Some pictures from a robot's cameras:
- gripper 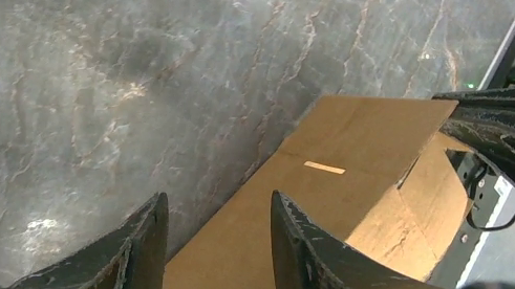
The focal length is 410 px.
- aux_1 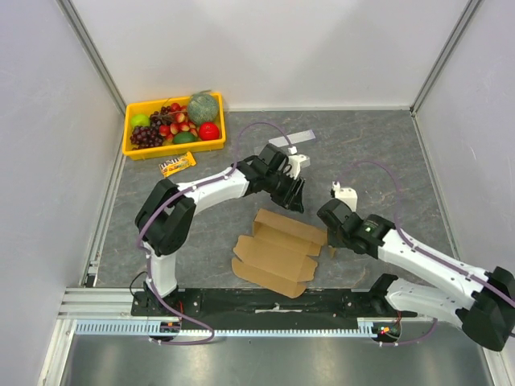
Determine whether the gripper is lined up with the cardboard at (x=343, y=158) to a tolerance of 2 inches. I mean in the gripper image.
no
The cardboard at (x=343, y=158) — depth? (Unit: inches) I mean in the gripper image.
approximately 8.0 inches
